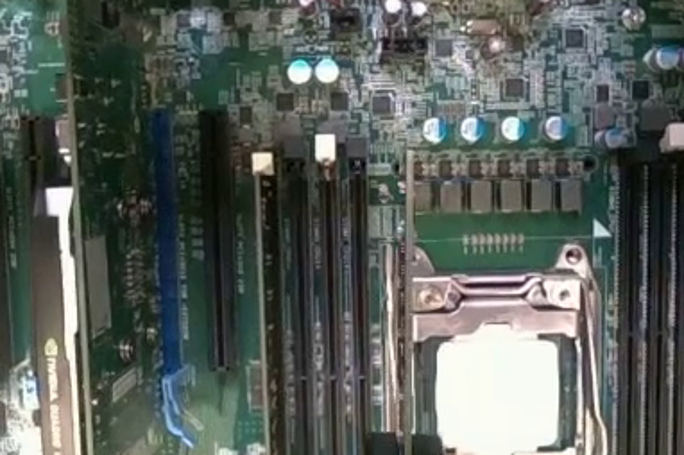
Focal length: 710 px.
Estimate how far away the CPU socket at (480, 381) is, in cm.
24.9
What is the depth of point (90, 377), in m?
0.181
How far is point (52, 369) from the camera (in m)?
0.182
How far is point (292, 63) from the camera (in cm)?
23.6
